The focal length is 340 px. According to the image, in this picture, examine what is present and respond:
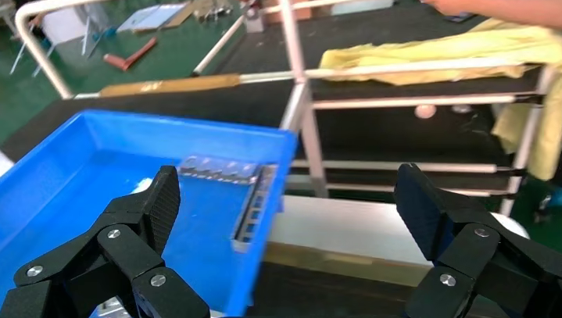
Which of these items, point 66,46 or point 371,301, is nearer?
point 371,301

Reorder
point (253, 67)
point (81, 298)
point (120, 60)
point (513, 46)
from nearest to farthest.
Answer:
point (81, 298)
point (513, 46)
point (253, 67)
point (120, 60)

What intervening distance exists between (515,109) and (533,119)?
0.07 meters

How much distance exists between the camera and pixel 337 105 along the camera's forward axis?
1.04 metres

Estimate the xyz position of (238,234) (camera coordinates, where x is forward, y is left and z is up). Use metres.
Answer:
(0.405, 0.051, -0.090)

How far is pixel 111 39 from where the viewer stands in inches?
182.71

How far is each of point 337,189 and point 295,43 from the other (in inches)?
36.66

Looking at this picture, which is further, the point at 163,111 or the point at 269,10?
the point at 269,10

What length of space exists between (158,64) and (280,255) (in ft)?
12.57

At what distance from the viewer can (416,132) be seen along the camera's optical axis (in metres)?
1.42

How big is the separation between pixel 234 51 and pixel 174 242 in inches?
47.38

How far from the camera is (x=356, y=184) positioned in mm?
1390

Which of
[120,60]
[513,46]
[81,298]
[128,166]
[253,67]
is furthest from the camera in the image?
[120,60]

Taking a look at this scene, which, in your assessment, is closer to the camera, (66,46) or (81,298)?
(81,298)

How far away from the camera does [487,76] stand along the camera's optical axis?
95.8 centimetres

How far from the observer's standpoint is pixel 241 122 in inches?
24.81

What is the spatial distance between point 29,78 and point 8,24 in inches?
93.87

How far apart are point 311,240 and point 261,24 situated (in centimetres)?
126.9

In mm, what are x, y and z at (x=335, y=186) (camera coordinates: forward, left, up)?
(1410, -222, -112)

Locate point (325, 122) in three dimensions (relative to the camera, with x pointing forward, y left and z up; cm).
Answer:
(155.7, -20.0, 16.7)

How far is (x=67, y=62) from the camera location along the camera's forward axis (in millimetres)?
4174

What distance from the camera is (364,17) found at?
1.53 m

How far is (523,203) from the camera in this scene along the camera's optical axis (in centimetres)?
143.1
